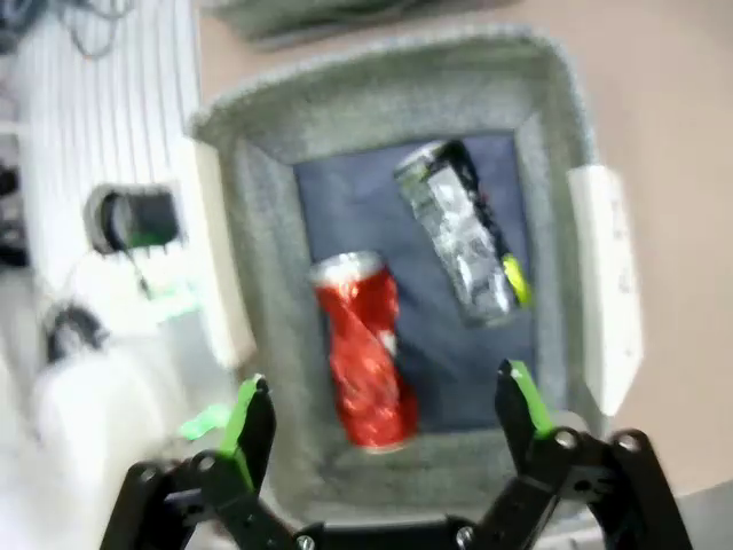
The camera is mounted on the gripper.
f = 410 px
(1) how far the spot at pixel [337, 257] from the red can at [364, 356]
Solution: 7.7 centimetres.
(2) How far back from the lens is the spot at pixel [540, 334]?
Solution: 28.2 centimetres.
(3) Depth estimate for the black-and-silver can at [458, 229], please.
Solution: 25.0 centimetres.
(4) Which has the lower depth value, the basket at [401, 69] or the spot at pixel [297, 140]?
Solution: The basket at [401, 69].
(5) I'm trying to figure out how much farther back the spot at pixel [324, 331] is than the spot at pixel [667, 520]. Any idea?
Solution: 25.8 centimetres.
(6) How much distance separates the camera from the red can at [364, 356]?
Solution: 27.2 centimetres.
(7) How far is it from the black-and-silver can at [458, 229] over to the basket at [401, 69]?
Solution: 10.3 centimetres.
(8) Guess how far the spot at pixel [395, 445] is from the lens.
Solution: 27.9 centimetres.
